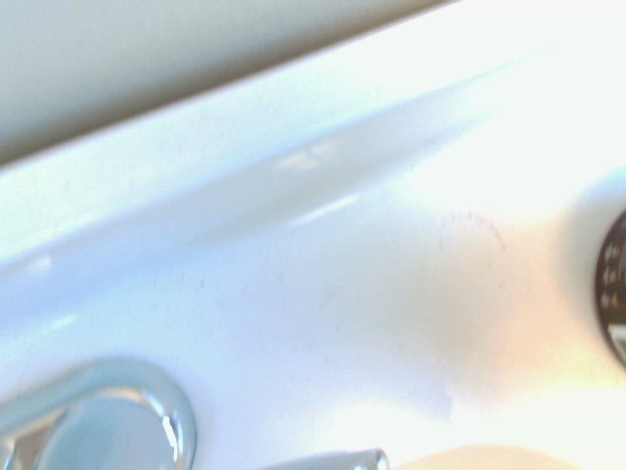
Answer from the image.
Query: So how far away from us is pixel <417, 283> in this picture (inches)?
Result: 15.2
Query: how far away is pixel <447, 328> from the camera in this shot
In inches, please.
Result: 15.1
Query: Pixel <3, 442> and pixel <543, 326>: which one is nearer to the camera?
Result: pixel <3, 442>
